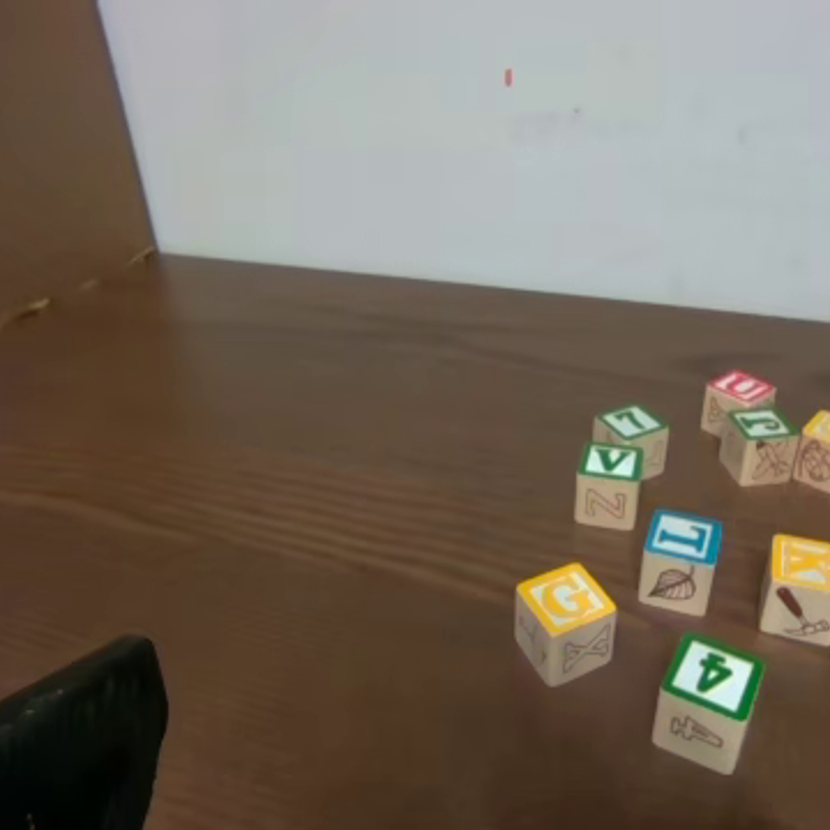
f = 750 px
Quick check: width of the cube at (711,683)? I need it in centimeters. Leave out the unit.
Answer: 3.0
Need depth of the cube at (711,683) from the camera. I need it in centimeters. Leave out the unit.
Answer: 25.9
